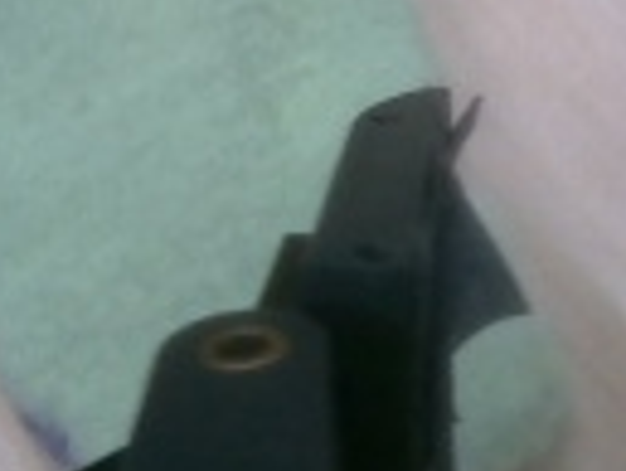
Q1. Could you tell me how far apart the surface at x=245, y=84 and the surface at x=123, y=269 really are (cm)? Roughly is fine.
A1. Around 3cm, point to point.

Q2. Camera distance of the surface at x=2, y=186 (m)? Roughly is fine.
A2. That's 0.15m.

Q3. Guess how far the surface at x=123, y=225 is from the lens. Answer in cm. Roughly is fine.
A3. 14cm.

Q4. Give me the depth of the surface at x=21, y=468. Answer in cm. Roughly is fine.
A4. Estimated at 16cm.

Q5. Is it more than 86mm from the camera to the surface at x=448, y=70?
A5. yep

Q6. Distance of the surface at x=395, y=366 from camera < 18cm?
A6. yep

